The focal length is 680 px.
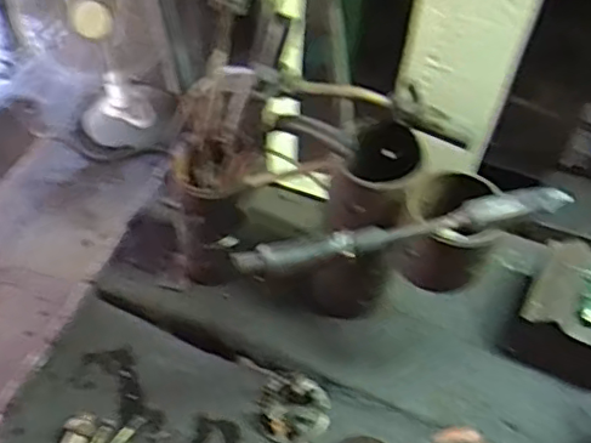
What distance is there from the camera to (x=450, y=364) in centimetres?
78.8

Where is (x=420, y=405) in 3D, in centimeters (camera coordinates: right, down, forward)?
(13.7, 20.6, 75.1)

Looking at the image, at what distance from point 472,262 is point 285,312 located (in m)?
0.259

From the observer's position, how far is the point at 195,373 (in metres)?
0.770

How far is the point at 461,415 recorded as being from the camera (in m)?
0.739

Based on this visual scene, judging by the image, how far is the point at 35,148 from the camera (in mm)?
2358

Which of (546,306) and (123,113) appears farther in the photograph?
(123,113)

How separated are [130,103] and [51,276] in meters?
0.715

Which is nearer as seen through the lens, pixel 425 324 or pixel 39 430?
pixel 39 430

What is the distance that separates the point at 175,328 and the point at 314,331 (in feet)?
0.559

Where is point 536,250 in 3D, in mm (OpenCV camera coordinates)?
(271, 36, 798)

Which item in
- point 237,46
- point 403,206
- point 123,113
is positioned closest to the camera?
point 403,206

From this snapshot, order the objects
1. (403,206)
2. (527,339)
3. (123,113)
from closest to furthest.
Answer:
(403,206) < (527,339) < (123,113)

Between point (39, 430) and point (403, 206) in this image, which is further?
point (39, 430)

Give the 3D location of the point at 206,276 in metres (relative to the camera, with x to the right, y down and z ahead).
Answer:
(-0.110, 0.068, 0.823)

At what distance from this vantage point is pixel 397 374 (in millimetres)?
773

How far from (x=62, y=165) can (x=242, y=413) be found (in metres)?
1.705

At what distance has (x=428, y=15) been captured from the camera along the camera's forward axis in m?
0.879

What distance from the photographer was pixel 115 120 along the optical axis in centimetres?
237.5

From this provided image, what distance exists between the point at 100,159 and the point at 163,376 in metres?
1.650

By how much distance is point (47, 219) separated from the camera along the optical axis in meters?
2.038

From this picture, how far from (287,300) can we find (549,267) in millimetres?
292

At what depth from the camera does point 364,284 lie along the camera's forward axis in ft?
2.609
